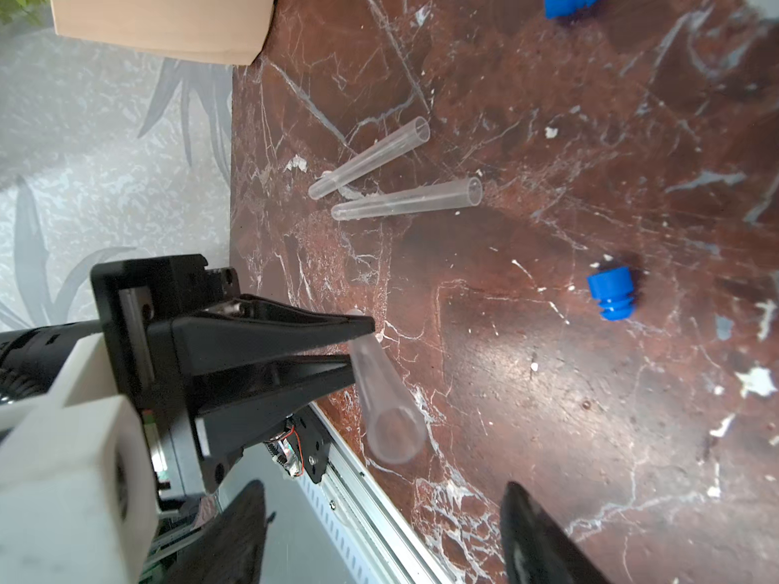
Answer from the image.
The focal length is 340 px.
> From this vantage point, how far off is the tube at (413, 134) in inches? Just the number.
9
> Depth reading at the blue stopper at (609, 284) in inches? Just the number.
6
